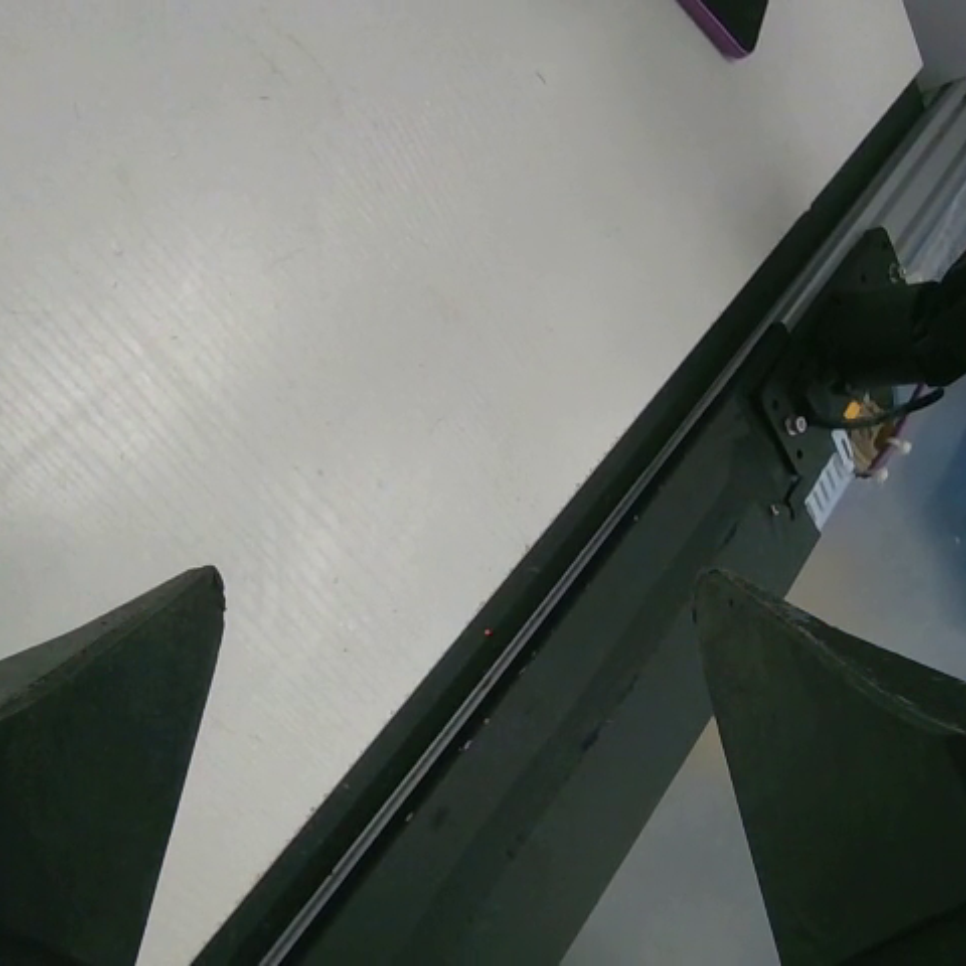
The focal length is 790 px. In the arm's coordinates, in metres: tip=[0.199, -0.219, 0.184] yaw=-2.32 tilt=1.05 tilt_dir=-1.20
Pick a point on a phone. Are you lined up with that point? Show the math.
Phone: at (727, 31)
Going straight down, the gripper lands at: (179, 548)
Error right in the image ≈ 0.301 m
Error up in the image ≈ 0.288 m
Image right, in the arm's axes = (cos(yaw), sin(yaw)) = (cos(-2.32), sin(-2.32)) = (-0.681, -0.732)
Image up, in the arm's axes = (-sin(yaw), cos(yaw)) = (0.732, -0.681)
Move = error right × image right + error up × image up = 0.301 × (-0.681, -0.732) + 0.288 × (0.732, -0.681) = (0.006, -0.416) m
New position = tip + move = (0.199, -0.219) + (0.006, -0.416) = (0.205, -0.635) m
Distance to move = √(0.006² + (-0.416)²) = 0.416 m
Lined up (within 0.02 m)? 0.416 ≥ 0.02, so no
